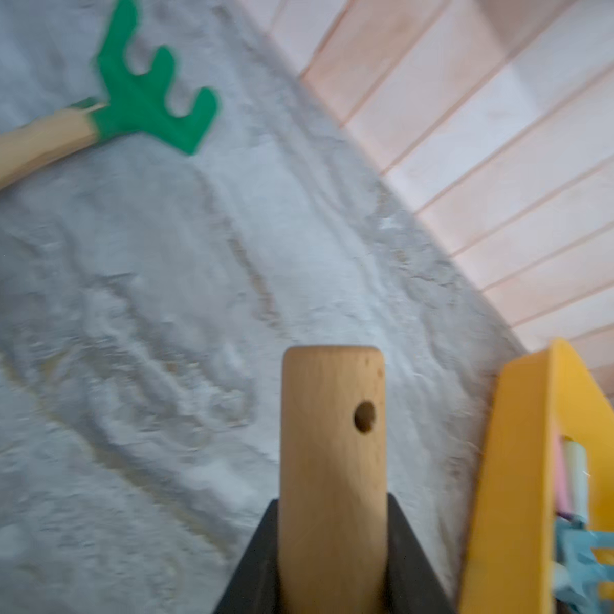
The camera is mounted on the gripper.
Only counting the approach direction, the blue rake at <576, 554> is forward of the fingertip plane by 4.7 inches.
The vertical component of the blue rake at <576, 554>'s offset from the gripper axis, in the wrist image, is 9.0 inches down.
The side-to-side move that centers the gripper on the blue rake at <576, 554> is 8.6 inches to the right.
